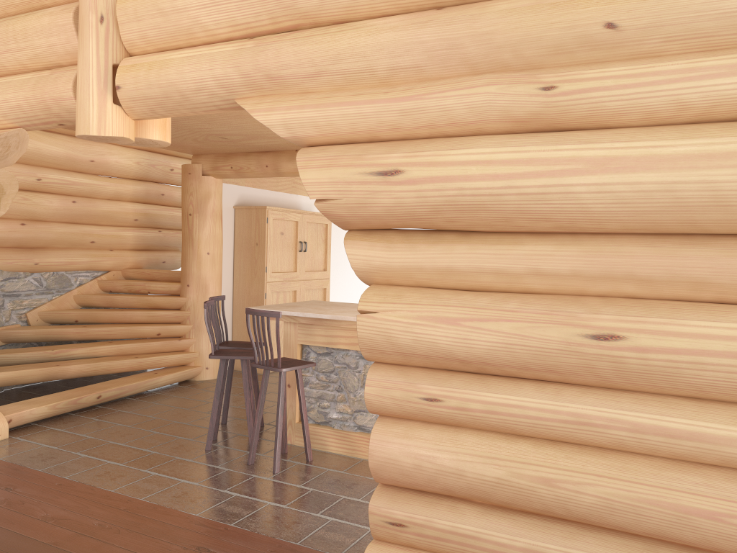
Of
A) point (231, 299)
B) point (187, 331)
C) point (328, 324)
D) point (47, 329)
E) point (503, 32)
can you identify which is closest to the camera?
point (503, 32)

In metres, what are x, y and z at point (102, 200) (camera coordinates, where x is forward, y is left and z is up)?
(8.80, 3.66, 1.05)

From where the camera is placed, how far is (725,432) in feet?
9.29

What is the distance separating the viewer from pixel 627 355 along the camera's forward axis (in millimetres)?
2978

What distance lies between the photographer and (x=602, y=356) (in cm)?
303

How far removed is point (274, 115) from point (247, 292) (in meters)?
5.59

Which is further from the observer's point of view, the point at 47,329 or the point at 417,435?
the point at 47,329

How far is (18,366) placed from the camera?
6.91m

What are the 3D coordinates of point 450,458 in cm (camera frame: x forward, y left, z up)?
(341, -44, -97)

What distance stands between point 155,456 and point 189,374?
2954 millimetres

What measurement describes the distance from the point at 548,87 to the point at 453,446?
6.31 ft

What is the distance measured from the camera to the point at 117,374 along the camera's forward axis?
8884 millimetres

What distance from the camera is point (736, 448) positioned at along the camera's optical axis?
281 cm

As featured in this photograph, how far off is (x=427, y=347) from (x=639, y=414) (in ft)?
3.58

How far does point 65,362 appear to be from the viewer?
23.9 ft

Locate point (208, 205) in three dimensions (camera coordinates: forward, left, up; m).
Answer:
(8.60, 2.16, 0.95)

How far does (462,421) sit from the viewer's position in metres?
3.43

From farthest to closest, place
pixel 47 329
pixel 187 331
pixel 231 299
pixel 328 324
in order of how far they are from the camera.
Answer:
pixel 231 299 → pixel 187 331 → pixel 47 329 → pixel 328 324

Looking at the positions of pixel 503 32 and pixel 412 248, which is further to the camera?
pixel 412 248

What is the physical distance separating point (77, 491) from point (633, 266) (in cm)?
411

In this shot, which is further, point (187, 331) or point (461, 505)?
point (187, 331)

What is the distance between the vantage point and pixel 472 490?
338cm

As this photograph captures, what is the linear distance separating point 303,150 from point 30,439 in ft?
13.3
